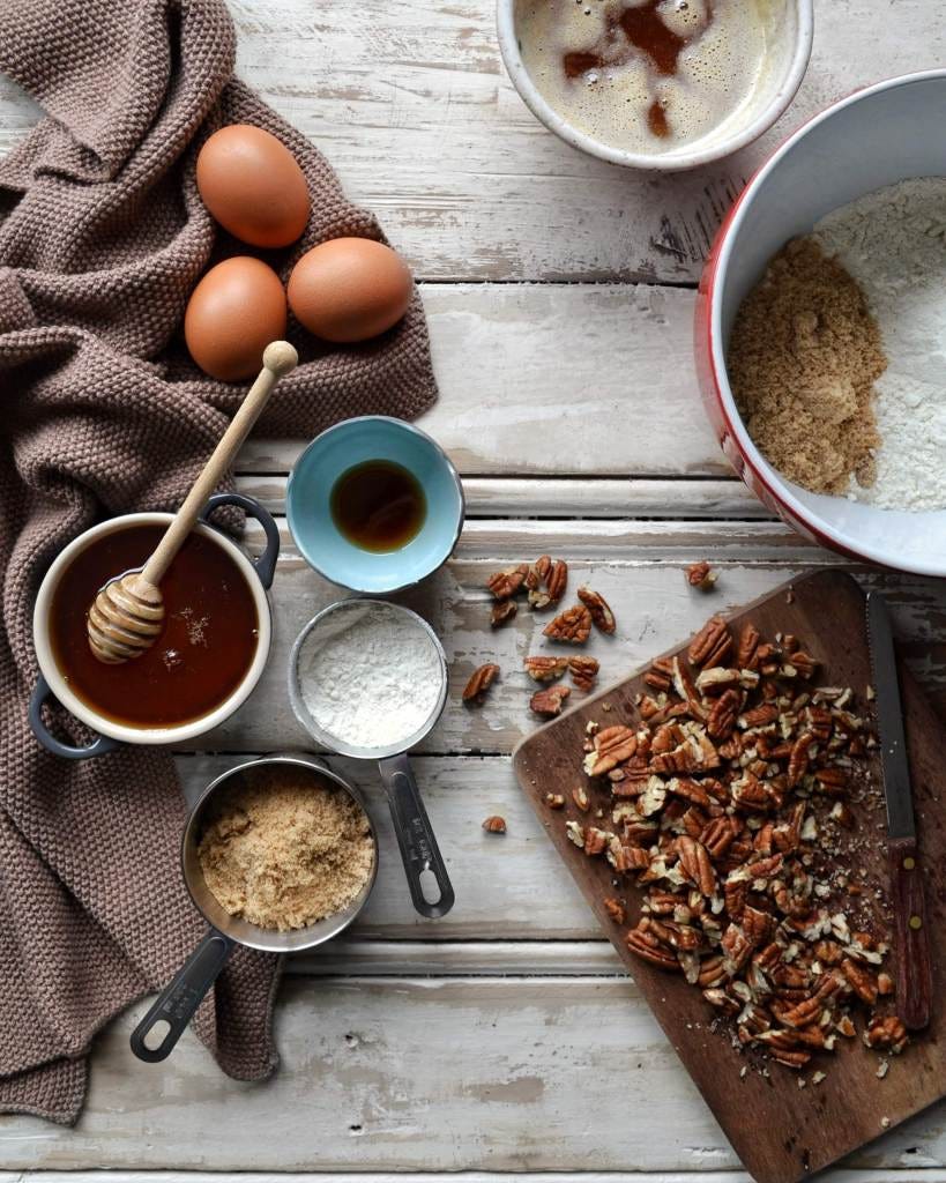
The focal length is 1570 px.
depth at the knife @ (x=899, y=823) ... 73.8 cm.
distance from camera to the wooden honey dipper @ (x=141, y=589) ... 69.0 cm.
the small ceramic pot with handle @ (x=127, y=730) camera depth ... 70.9 cm.
